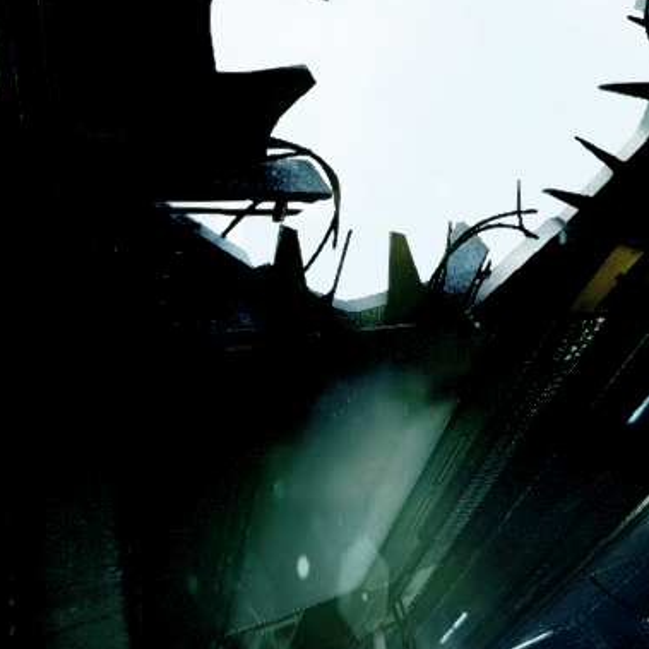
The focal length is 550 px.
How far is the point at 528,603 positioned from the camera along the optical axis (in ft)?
31.4

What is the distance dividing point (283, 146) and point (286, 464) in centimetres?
202

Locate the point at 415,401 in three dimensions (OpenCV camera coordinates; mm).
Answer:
(603, 495, 3459)

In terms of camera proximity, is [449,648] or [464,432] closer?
[464,432]

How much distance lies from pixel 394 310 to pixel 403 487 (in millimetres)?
1804

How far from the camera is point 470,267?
2960 millimetres

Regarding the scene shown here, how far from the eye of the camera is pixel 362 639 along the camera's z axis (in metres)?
6.68

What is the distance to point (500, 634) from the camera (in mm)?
10368

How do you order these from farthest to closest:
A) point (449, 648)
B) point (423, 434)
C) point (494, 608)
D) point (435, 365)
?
1. point (449, 648)
2. point (494, 608)
3. point (423, 434)
4. point (435, 365)

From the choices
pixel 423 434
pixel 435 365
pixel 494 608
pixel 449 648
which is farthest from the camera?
pixel 449 648

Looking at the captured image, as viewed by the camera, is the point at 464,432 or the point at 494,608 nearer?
the point at 464,432

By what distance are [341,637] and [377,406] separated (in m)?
4.21

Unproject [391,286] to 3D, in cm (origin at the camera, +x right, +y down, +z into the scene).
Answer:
(39, -21, 304)

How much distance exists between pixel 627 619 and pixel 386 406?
40.4 feet

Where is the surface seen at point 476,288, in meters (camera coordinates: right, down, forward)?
(0.90, -0.21, 3.12)

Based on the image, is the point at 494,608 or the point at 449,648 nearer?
the point at 494,608

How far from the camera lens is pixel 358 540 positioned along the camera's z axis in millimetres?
4600

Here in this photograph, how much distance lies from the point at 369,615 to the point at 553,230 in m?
4.90

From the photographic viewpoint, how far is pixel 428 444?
154 inches

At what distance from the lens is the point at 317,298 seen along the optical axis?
2.74 meters

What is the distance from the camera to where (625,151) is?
9.49ft

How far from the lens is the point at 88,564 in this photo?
1.54 metres

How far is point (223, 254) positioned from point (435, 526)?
144 inches
